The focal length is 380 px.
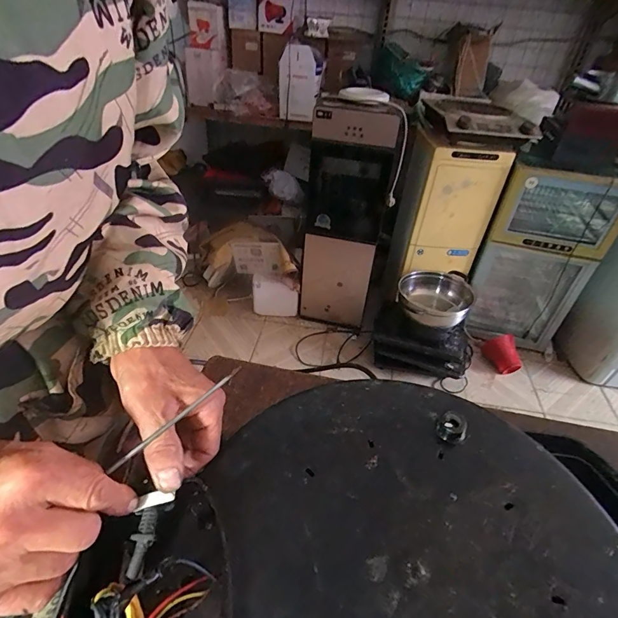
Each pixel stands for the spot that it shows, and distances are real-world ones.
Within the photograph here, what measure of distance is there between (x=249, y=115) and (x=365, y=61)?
515 millimetres

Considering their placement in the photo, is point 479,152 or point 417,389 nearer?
point 417,389

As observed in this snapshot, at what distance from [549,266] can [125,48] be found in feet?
5.024

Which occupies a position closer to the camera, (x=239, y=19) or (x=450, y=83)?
(x=450, y=83)

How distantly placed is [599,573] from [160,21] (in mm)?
473

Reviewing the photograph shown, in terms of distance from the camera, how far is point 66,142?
0.191 meters

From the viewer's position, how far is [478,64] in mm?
1244

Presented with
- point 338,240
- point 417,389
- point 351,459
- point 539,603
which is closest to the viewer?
point 539,603

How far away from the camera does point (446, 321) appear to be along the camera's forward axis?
128.8cm

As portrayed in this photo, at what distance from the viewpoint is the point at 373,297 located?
1.598 meters

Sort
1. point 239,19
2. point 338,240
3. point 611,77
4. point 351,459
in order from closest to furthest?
point 351,459
point 611,77
point 338,240
point 239,19

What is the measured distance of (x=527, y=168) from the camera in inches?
42.09

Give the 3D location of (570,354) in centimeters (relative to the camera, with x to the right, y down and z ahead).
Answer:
(103.2, 17.9, 150.7)

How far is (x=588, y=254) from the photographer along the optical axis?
3.995 feet

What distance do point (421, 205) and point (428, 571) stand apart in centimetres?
124.1

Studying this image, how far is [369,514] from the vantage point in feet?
0.943

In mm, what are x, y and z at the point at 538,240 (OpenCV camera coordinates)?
(724, -218, 1207)

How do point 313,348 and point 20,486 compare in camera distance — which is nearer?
point 20,486

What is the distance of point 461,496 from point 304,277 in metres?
1.333

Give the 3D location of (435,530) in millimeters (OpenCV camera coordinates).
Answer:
(92, 160, 276)

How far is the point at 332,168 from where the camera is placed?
1.272 m

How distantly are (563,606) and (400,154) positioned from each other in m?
1.189

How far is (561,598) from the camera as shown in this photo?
249 millimetres
